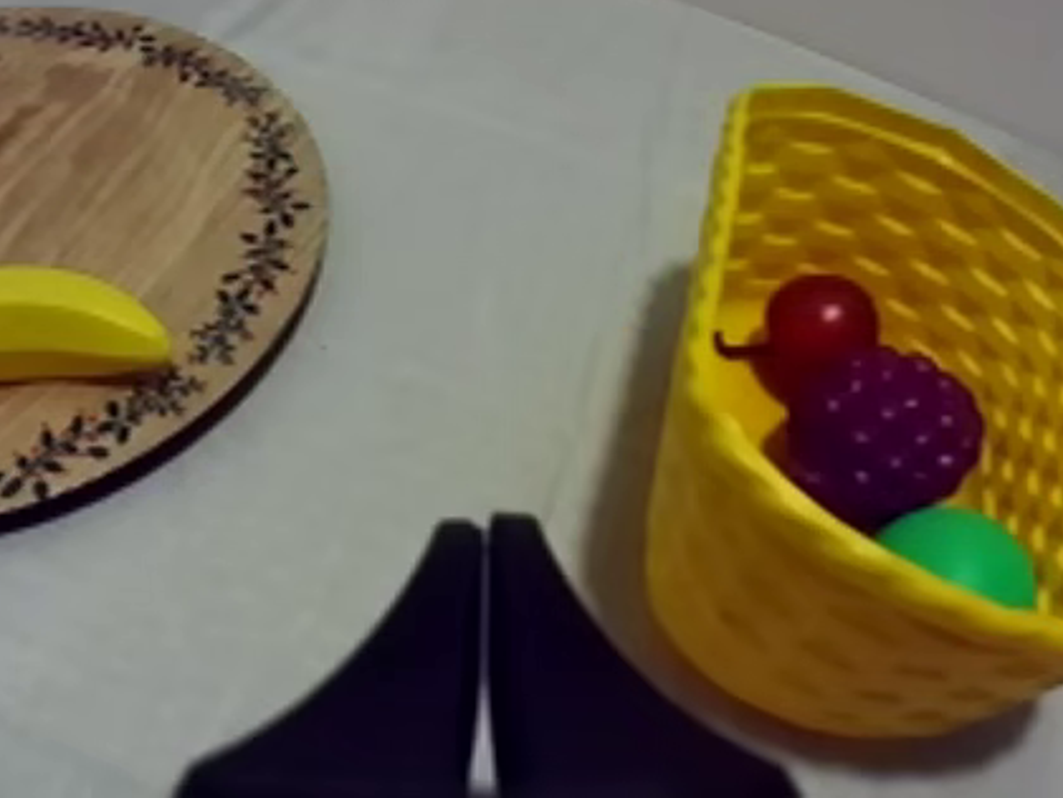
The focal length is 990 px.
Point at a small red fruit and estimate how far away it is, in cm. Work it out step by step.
Location: (823, 317)
Edge pixels: (751, 361), (866, 292)
Size in the image = √((866 - 751)² + (361 - 292)²) = 134 px
Actual size ≈ 5.2 cm
Distance from the camera = focal length × actual size / size in the image = 990 × 5.2 / 134 = 38.4 cm
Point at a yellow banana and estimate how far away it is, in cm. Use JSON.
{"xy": [13, 323], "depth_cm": 28.3}
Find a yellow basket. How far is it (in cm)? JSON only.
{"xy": [864, 649], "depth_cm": 22.6}
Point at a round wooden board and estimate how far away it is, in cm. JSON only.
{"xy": [39, 138], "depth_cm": 38.7}
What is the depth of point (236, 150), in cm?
39.6
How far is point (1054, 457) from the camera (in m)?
0.328
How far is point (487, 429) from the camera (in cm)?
33.9
